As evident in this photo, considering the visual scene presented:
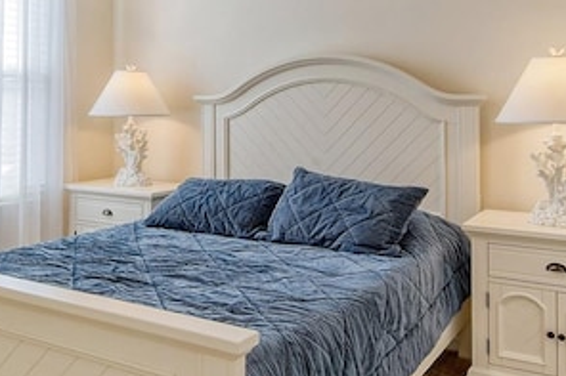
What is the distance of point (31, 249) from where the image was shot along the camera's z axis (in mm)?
2587

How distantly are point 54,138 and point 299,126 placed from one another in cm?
150

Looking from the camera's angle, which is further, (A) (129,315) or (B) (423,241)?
(B) (423,241)

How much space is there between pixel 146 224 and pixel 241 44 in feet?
4.22

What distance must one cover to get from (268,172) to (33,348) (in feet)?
7.26

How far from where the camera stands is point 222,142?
3878 mm

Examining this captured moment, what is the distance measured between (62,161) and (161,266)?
1.85 meters

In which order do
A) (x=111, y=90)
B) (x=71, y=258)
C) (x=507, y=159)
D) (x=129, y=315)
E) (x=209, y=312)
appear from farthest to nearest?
(x=111, y=90)
(x=507, y=159)
(x=71, y=258)
(x=209, y=312)
(x=129, y=315)

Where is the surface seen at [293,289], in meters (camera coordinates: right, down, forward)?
(0.03, 0.32, 2.18)

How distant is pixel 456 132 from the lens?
3219mm

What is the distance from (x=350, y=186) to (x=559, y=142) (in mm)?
903

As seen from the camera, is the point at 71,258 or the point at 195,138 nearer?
the point at 71,258

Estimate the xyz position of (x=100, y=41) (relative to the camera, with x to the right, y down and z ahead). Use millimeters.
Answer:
(-1221, -983, 4243)

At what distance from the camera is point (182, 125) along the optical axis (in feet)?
13.5

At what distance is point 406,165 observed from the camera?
3.36m

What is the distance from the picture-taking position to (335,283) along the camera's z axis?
226 centimetres

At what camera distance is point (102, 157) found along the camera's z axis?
4.38m

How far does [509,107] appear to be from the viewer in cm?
277

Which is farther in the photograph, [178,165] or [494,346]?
[178,165]

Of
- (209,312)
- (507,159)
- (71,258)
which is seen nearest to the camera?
(209,312)

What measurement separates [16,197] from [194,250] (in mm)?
1545

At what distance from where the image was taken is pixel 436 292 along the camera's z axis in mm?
2726

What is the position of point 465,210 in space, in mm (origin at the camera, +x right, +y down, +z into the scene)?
(871, 100, 3242)
